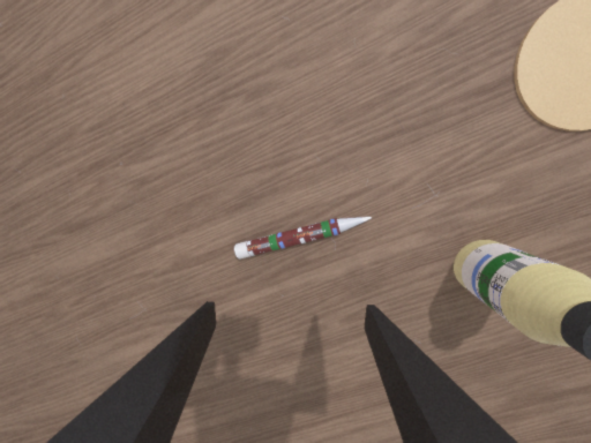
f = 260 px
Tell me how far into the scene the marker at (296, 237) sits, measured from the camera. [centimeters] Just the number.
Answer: 24.4
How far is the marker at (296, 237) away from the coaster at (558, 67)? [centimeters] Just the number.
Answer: 25.0
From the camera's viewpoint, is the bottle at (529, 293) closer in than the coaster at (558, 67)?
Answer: yep
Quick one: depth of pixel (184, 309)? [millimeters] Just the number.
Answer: 288
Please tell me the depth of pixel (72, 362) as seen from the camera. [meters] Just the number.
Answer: 0.319
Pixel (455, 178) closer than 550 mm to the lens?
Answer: yep
